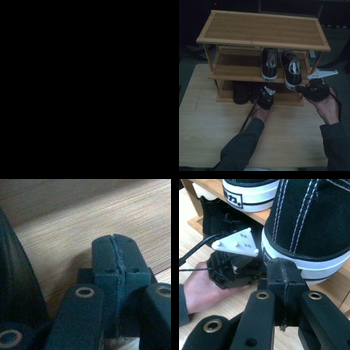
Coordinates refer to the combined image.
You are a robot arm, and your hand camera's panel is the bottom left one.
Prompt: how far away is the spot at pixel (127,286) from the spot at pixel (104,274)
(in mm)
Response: Around 9 mm.

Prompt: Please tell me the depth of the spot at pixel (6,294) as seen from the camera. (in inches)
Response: That's 3.4 in.

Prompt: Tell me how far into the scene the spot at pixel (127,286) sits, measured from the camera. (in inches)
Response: Depth: 3.0 in.

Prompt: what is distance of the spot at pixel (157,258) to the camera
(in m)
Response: Depth: 0.118 m.

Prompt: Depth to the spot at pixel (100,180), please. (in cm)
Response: Around 14.5 cm.

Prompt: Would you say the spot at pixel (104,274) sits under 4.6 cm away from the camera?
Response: No

